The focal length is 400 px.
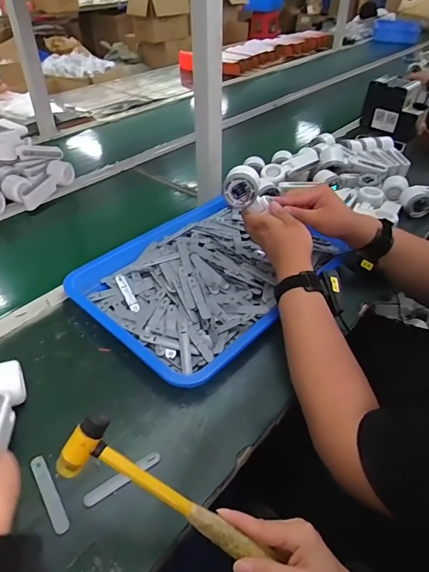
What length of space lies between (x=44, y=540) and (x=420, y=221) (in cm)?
99.3

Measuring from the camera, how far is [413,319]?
112.3 cm

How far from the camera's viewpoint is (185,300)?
2.151ft

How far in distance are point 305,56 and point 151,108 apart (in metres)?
1.229

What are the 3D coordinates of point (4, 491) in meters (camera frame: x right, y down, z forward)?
(-0.194, 0.189, 0.371)

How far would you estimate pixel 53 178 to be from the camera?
975 mm

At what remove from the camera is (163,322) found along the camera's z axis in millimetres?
630

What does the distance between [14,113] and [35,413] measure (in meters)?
1.228

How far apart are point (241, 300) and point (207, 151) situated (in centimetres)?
35.0

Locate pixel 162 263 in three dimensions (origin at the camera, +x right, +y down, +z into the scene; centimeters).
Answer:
(-9.4, -4.0, 72.1)

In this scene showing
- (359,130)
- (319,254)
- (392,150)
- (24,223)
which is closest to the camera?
(319,254)

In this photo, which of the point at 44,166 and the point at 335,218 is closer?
the point at 335,218

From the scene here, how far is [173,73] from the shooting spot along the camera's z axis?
6.308 feet

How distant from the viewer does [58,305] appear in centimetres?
69.8

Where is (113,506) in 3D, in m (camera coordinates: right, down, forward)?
(-0.113, 0.247, 0.449)

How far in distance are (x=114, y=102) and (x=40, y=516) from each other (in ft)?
5.367

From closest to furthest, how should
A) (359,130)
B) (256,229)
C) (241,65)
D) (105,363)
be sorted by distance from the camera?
(105,363) < (256,229) < (359,130) < (241,65)

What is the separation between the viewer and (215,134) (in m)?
0.810

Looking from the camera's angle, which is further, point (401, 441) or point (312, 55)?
point (312, 55)

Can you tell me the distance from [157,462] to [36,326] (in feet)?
1.048

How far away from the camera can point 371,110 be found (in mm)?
1376

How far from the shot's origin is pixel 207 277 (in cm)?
68.9

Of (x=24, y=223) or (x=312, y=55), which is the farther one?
(x=312, y=55)
